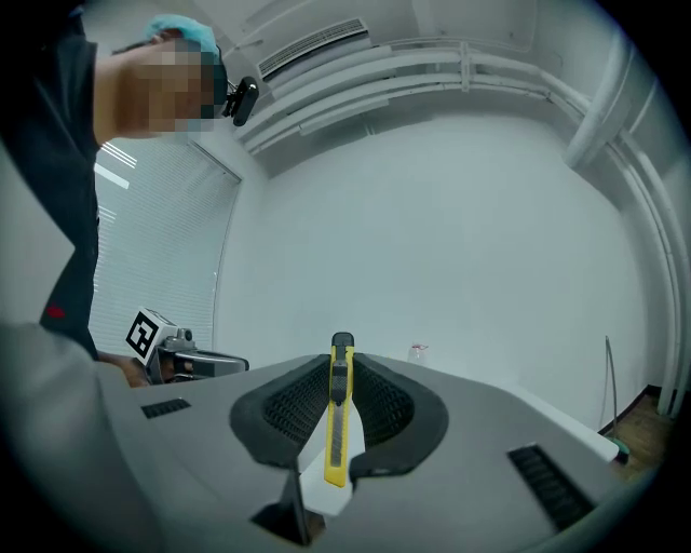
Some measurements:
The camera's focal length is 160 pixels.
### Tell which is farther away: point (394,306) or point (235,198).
Point (235,198).

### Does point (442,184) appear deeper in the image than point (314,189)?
No.

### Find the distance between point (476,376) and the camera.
Approximately 57.3 centimeters.

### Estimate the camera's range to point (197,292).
Approximately 78.1 centimeters.

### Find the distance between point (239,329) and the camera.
Approximately 99.3 centimeters.

